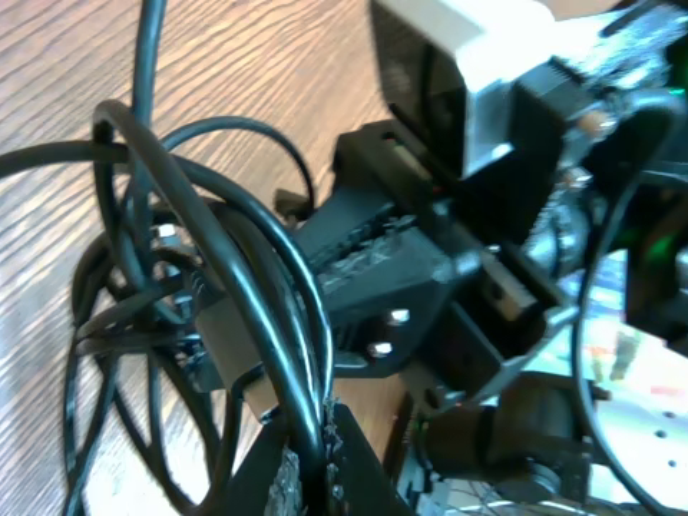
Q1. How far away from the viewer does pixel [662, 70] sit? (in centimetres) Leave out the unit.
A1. 14.6

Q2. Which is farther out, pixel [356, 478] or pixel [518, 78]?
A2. pixel [518, 78]

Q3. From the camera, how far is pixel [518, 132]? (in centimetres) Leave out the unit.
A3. 11.7

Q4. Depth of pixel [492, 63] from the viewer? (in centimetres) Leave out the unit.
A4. 10.3

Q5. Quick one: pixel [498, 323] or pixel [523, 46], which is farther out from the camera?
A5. pixel [498, 323]

